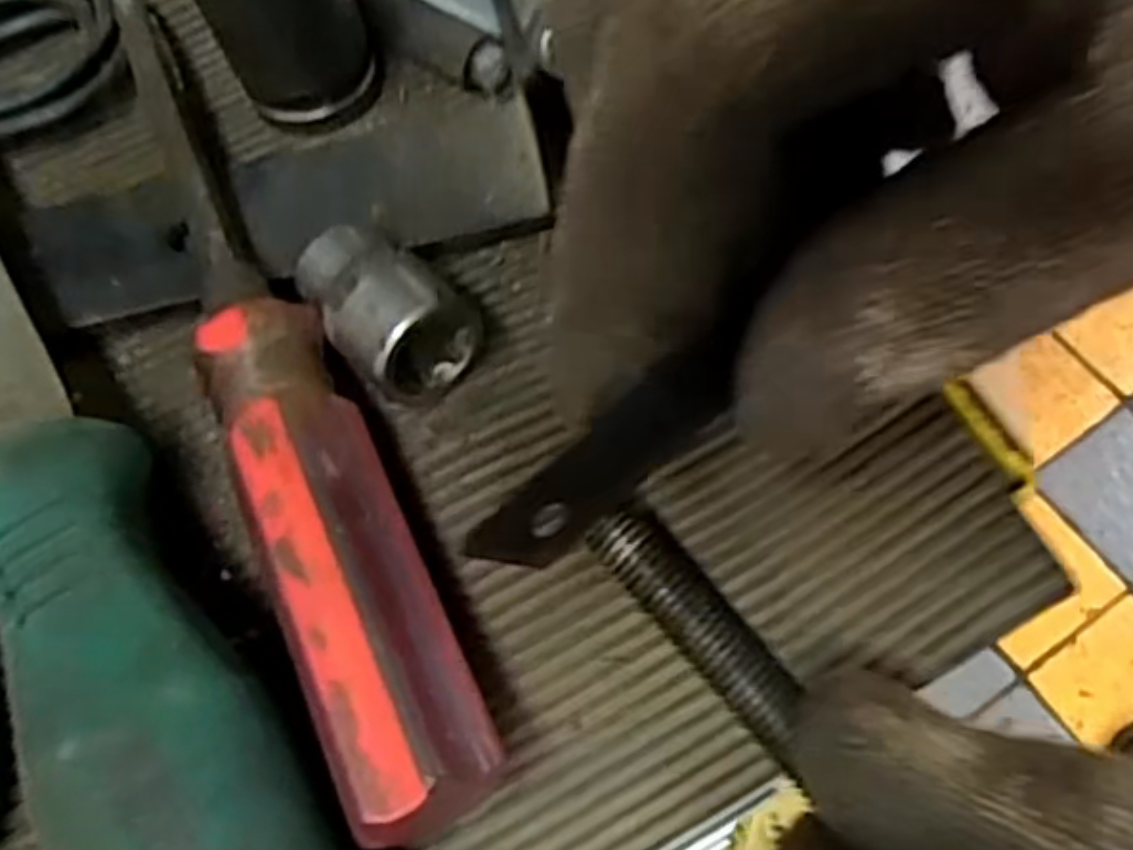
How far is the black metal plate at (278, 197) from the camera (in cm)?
19.7
